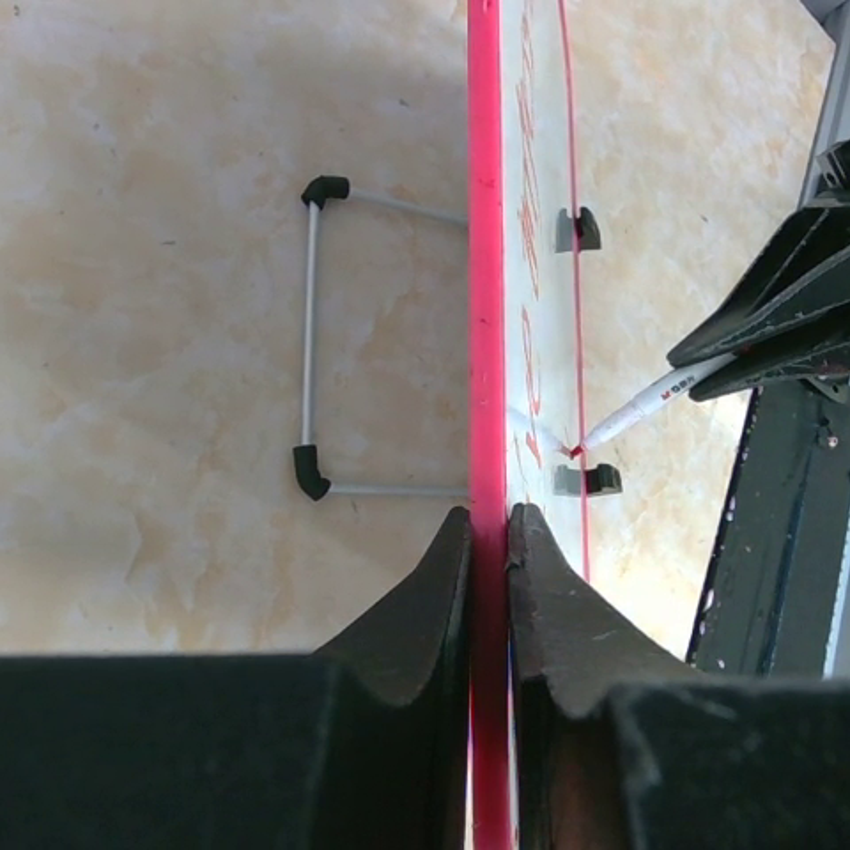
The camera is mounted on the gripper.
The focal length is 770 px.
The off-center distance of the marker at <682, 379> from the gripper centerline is 7.5 cm to the right.
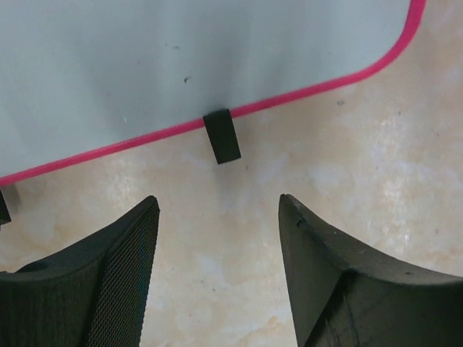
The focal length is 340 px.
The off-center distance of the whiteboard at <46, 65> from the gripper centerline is 6.6 cm to the left.
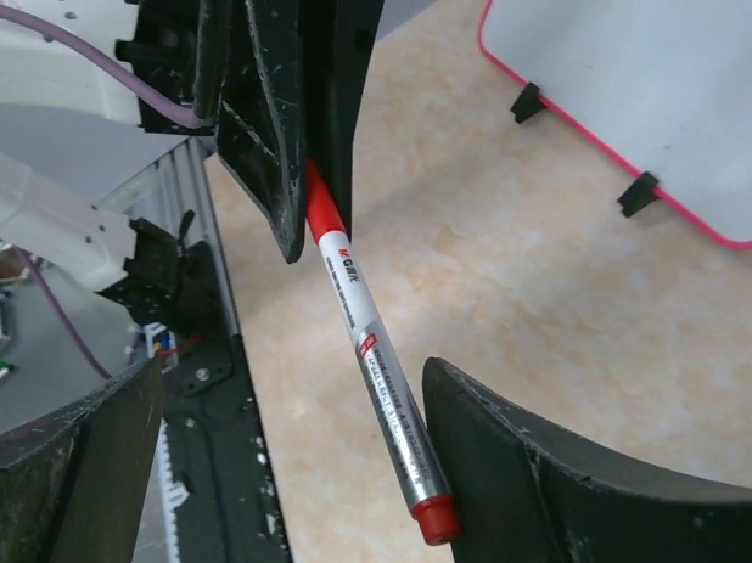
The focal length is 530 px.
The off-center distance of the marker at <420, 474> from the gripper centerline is 2.9 cm to the right.
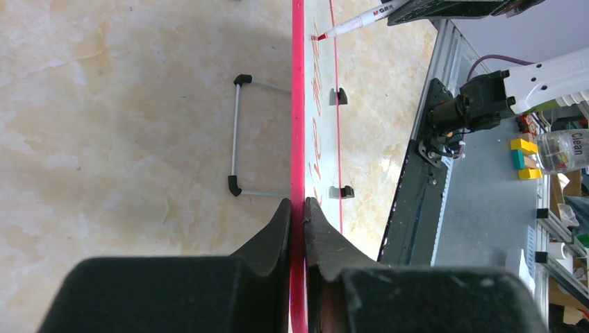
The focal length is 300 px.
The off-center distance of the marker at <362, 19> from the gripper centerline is 4.8 cm to the right.
